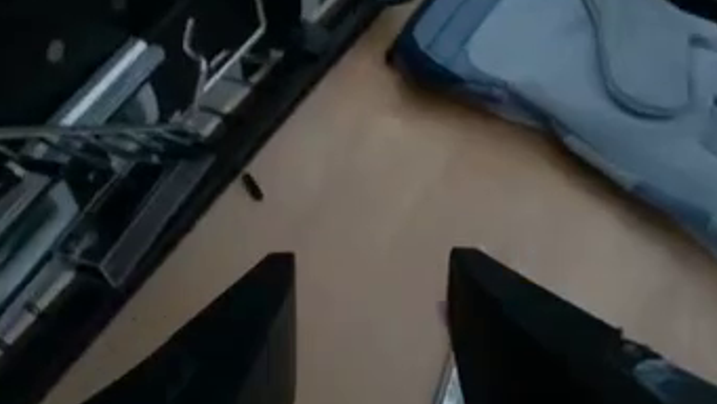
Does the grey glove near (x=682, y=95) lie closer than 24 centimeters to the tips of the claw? No.
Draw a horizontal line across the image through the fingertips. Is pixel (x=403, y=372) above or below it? Below.
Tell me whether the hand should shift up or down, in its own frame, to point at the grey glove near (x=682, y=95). Down.
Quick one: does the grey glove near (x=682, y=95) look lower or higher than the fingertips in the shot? Higher.
